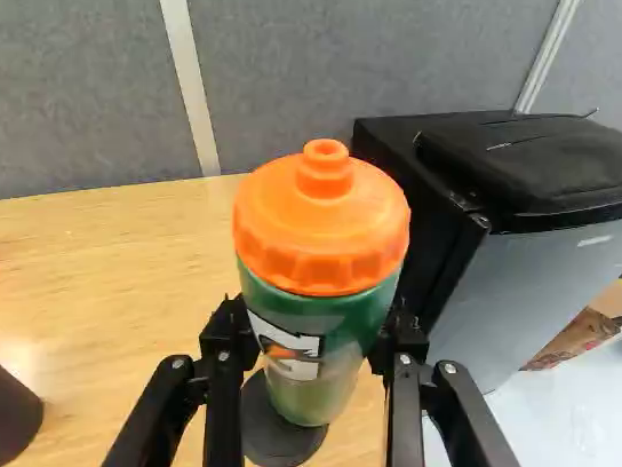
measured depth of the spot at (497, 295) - 0.42 m.
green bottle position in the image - (321, 300)
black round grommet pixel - (279, 435)
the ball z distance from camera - No ball in this image.
